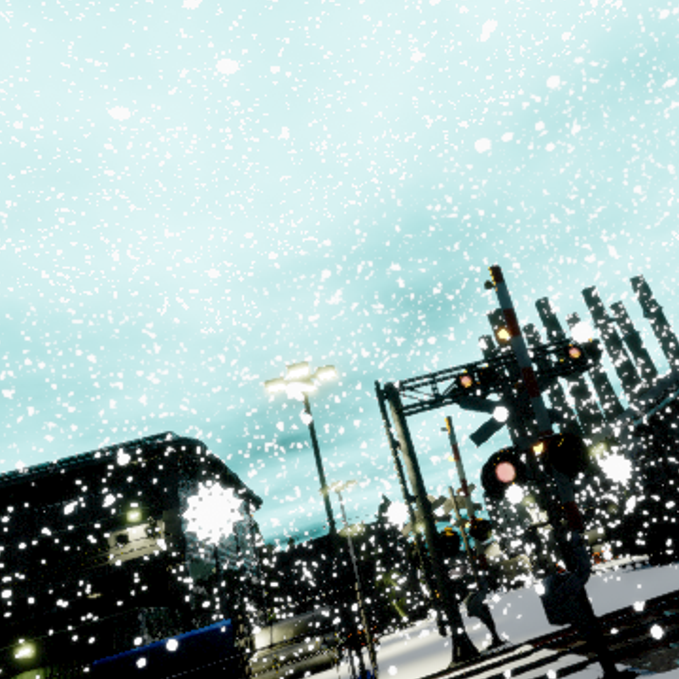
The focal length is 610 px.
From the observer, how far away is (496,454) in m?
10.5

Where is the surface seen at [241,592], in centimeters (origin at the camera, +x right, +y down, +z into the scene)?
(-695, 1927, 4950)

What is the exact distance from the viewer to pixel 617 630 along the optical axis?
14.0 m

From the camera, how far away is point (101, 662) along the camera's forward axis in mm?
19371

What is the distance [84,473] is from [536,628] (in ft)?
84.8

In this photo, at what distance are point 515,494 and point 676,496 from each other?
116 ft

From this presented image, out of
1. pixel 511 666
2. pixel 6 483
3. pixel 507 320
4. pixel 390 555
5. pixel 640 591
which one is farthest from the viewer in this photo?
pixel 390 555

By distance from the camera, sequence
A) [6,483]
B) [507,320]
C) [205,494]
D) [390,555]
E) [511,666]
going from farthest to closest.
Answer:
[390,555] > [6,483] > [511,666] > [507,320] > [205,494]

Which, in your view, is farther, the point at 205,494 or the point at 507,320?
the point at 507,320

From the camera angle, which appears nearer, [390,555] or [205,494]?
[205,494]

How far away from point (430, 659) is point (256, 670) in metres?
21.4

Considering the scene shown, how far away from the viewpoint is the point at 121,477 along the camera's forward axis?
38.3m

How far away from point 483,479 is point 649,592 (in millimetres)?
16924

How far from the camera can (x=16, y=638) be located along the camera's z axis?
35.2 meters

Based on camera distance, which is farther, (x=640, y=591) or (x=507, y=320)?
(x=640, y=591)

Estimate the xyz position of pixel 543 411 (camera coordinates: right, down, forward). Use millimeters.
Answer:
(3874, 1339, 10975)

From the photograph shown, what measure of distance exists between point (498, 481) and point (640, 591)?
1927 centimetres

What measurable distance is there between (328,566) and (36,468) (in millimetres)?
44838

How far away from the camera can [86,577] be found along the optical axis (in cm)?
3305

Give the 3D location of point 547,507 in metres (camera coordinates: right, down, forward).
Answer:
(3.66, 2.90, 10.28)

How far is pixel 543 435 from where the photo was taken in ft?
35.4

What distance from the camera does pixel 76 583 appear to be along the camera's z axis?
3307 centimetres

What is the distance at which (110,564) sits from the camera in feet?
119
